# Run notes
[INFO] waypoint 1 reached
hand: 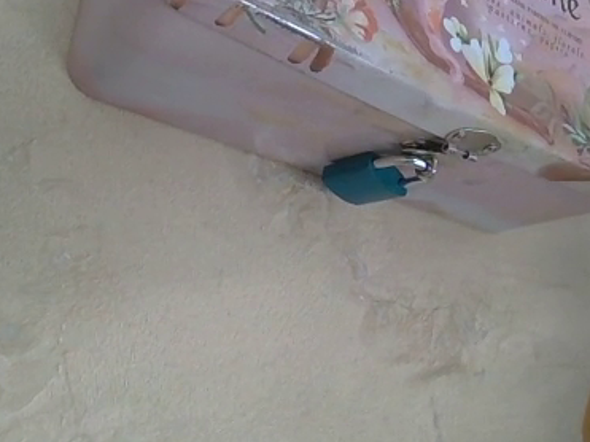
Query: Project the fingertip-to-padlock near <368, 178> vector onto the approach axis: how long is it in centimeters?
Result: 14.5
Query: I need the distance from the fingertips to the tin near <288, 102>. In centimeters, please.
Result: 12.2
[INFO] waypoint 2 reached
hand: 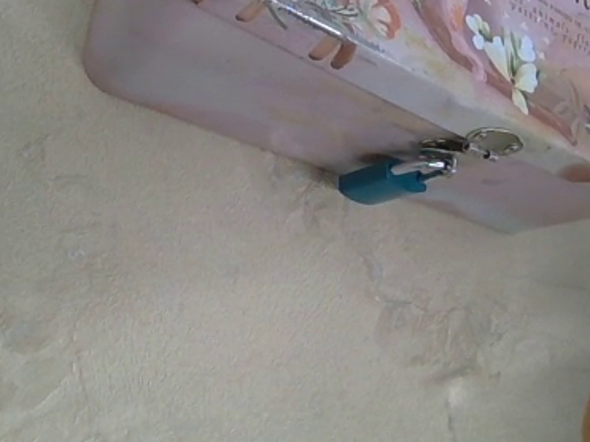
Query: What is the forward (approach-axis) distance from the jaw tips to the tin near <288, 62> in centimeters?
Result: 10.4
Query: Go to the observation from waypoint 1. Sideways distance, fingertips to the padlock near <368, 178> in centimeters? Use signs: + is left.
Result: -3.7
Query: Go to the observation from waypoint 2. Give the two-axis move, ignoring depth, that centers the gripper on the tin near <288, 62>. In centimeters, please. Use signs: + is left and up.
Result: [-0.5, 2.4]
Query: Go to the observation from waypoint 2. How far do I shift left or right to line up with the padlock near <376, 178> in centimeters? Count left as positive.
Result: -4.1
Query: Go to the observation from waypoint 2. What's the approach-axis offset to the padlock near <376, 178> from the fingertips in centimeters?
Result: 14.6
